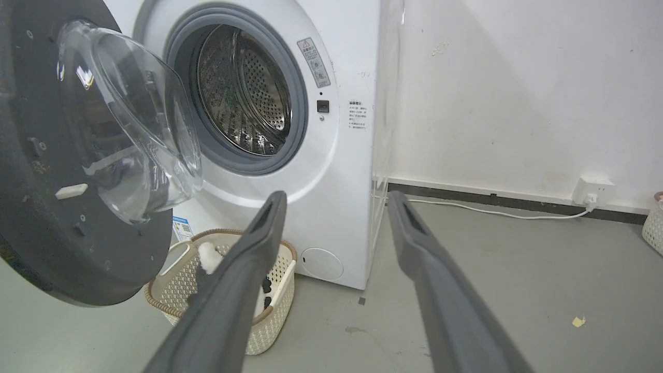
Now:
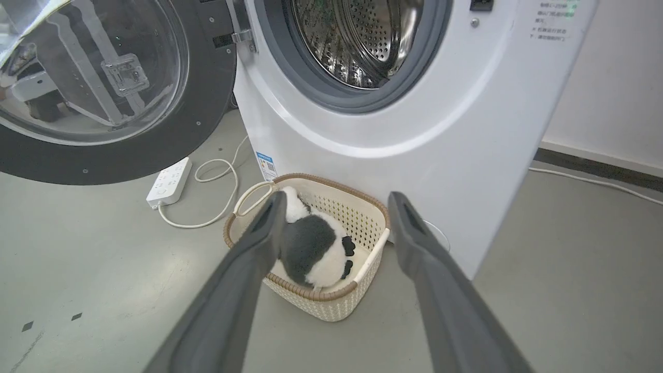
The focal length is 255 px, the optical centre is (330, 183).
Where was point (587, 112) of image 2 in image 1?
[425, 157]
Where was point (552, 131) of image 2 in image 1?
[405, 171]
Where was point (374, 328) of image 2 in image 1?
[295, 349]
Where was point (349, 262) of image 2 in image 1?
[267, 298]
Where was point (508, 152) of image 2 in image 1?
[357, 192]
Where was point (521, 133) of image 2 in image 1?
[360, 179]
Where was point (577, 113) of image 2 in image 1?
[419, 158]
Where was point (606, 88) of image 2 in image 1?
[431, 140]
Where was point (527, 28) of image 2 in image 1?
[346, 123]
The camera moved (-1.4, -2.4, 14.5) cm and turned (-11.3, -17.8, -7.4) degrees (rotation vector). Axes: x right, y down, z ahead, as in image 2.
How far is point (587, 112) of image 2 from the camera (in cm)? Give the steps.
Match in image 1: (425, 157)
Lens distortion: too large to triangulate
Depth ≈ 63.9 cm
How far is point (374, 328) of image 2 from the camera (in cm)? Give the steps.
Match in image 1: (295, 349)
Lens distortion: small
Corrected for the turn = (295, 349) rotated by (11.3, 17.8, 7.4) degrees = (358, 284)
Parallax in y = 284 − 328 = -44 px
Pixels from centre = 284 − 183 = 101 px
Depth = (focal length × move down − pixels from centre × move ahead) / parallax = (255 × (-2.4) − 101 × 14.5) / (-44) = (-612 − 1464.5) / (-44) = -2076.5 / (-44) = 47.2 cm
